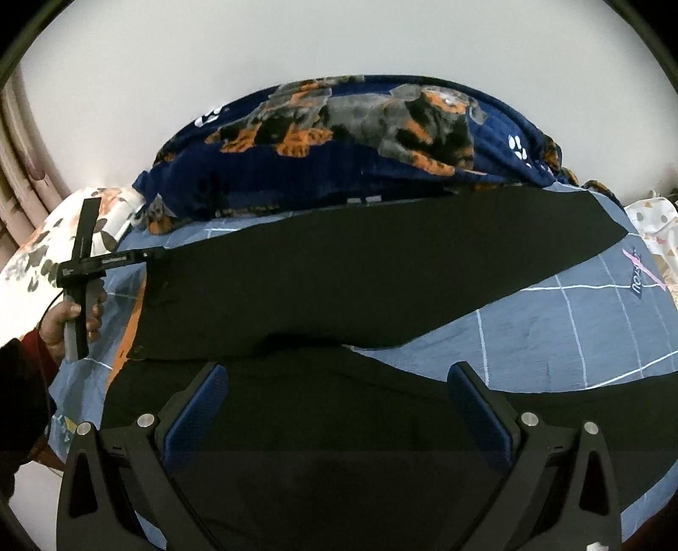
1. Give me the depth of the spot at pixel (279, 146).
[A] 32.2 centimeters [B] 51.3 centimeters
A
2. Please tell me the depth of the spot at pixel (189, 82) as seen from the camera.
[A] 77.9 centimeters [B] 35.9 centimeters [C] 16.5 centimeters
B
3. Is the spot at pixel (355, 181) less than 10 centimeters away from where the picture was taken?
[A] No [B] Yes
A
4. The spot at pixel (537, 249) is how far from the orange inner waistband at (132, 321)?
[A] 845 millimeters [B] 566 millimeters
B
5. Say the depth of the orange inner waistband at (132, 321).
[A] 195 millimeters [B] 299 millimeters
B
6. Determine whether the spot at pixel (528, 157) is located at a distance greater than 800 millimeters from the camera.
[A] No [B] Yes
A
